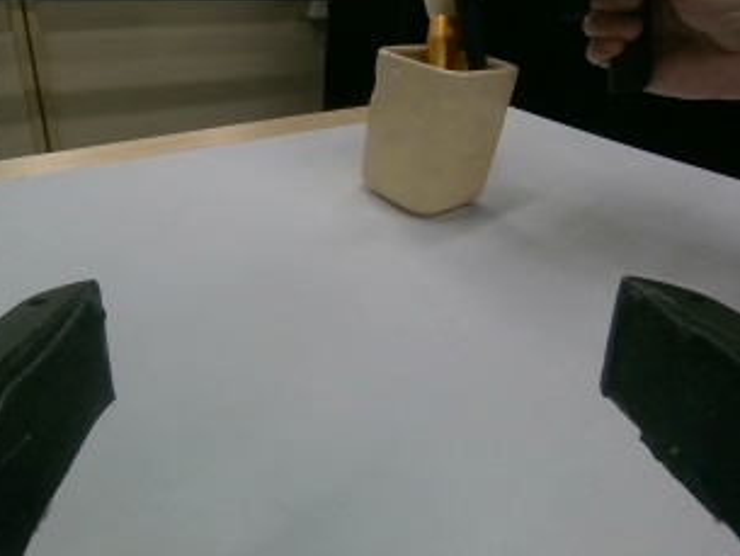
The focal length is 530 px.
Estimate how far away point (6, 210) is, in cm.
35.8
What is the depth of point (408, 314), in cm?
29.7
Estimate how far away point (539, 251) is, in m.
0.373
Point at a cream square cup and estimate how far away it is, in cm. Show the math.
Pixel: (437, 112)
Opposite edges: (422, 215), (446, 71)
Size in the image = √((446 - 422)² + (215 - 71)²) = 146 px
Real size ≈ 10.3 cm
Depth = focal length · real size / size in the image = 530 · 10.3 / 146 = 37.4 cm
